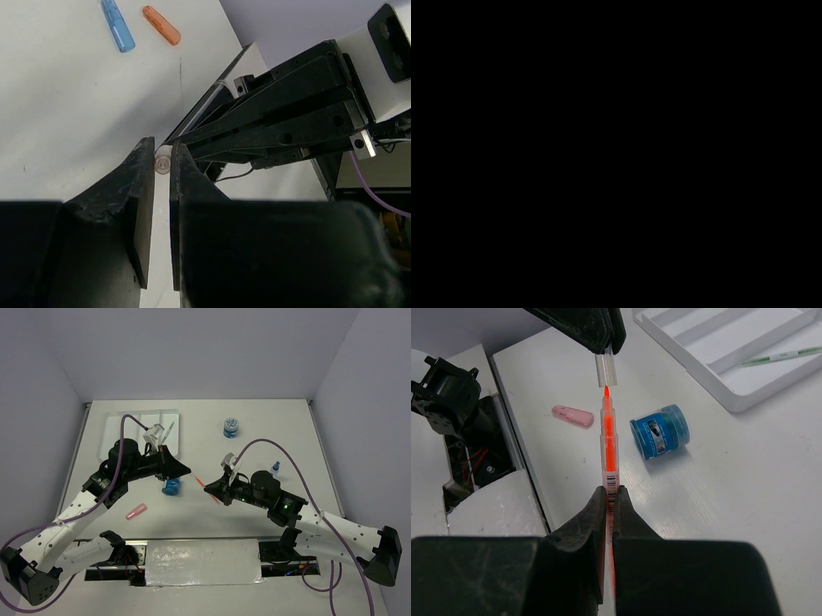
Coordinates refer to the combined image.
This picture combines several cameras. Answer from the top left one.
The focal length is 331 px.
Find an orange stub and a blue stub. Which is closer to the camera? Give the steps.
Orange stub: pixel (161, 24), depth ≈ 55.6 cm
Blue stub: pixel (118, 24), depth ≈ 48.5 cm
Comparison: 48.5 < 55.6
Closer: blue stub
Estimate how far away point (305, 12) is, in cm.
69.2
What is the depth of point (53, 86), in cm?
40.6
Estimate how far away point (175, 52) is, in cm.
58.7
